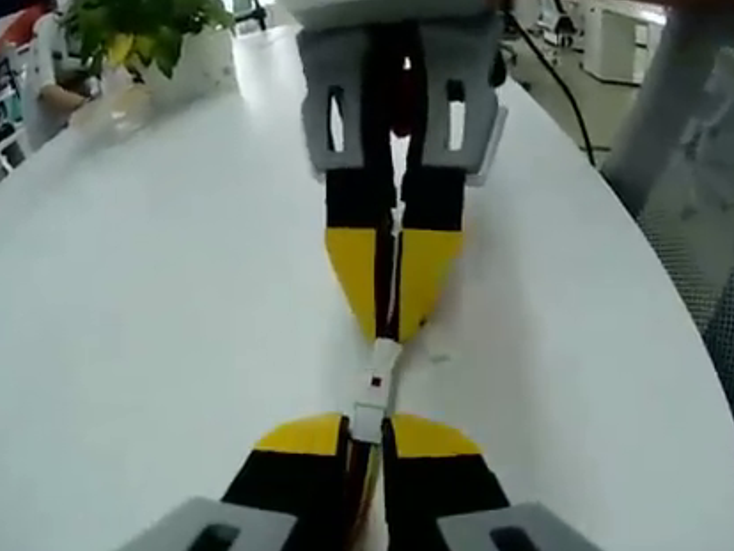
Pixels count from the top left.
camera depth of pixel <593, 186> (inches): 9
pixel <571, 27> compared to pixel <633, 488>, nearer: pixel <633, 488>
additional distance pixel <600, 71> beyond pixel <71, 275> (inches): 91
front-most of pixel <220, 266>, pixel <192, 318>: pixel <192, 318>
